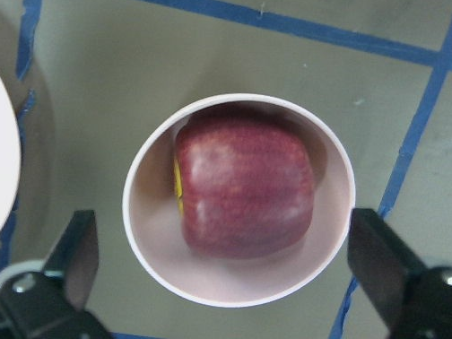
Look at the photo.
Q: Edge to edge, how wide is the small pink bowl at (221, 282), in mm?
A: 118 mm
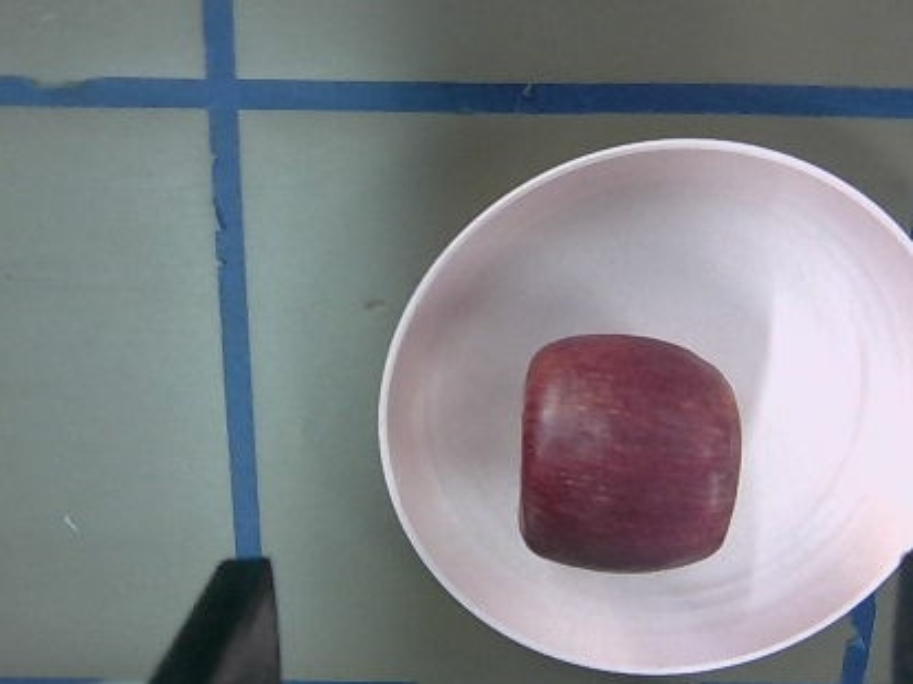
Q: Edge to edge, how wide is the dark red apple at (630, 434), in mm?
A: 63 mm
